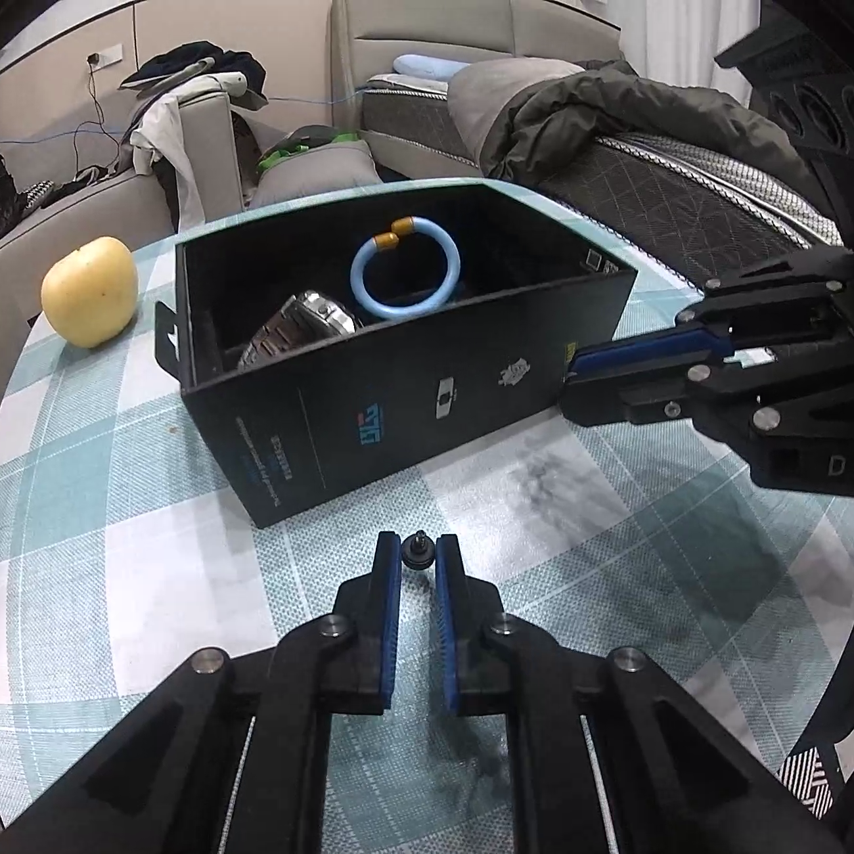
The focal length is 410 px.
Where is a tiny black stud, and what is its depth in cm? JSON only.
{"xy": [414, 552], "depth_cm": 13.1}
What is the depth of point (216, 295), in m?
0.176
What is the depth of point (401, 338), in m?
0.110
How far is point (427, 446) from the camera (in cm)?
15.8
